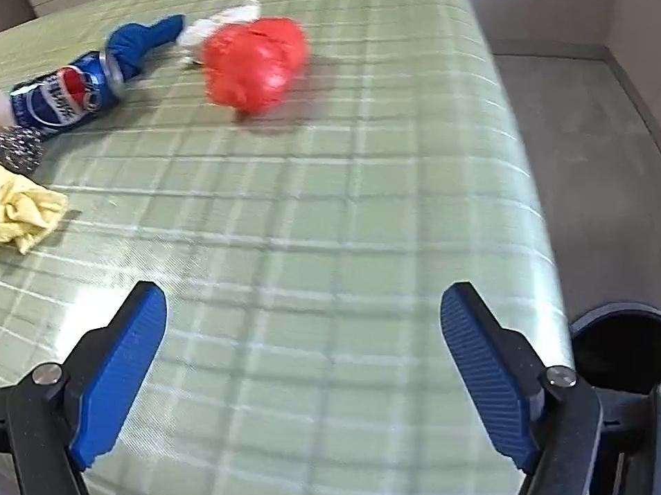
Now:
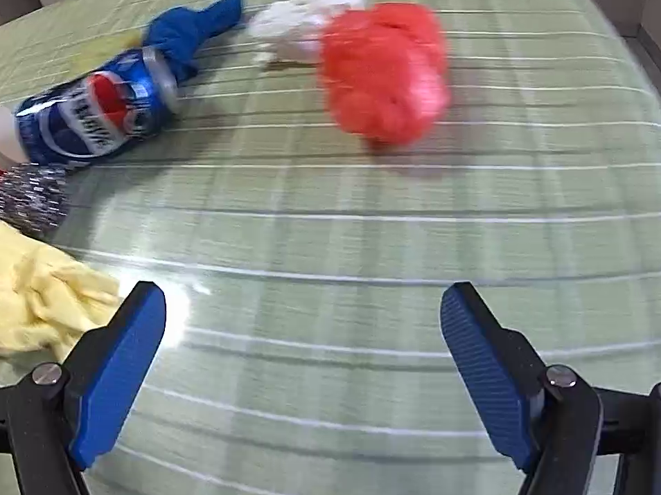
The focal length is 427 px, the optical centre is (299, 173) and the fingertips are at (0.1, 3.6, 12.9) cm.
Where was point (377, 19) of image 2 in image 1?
[249, 29]
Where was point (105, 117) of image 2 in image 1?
[70, 96]
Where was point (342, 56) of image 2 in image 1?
[217, 54]
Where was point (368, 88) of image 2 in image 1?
[230, 75]
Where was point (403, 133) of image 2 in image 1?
[251, 104]
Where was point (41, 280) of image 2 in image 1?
[15, 195]
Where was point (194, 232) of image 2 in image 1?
[117, 171]
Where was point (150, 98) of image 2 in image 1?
[101, 85]
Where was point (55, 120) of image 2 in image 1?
[37, 98]
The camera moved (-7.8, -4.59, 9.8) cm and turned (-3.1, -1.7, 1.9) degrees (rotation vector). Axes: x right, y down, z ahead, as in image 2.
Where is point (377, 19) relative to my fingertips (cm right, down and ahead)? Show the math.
Same point in image 1: (249, 29)
Lens distortion: too large to triangulate
Estimated depth: about 22.2 cm
Right of the camera: about 4.3 cm
Down from the camera: about -8.5 cm
From the fingertips = (right, down, depth) - fingertips = (4.3, -8.5, 22.2) - (0.1, 3.6, 12.9) = (4.2, -12.1, 9.3) cm
Is that point where the fingertips would close? no
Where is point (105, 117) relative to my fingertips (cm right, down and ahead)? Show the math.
Same point in image 1: (70, 96)
Lens distortion: too large to triangulate
Estimated depth: about 24.3 cm
Right of the camera: about -12.0 cm
Down from the camera: about -3.5 cm
From the fingertips = (right, down, depth) - fingertips = (-12.0, -3.5, 24.3) - (0.1, 3.6, 12.9) = (-12.1, -7.1, 11.4) cm
Is that point where the fingertips would close? no
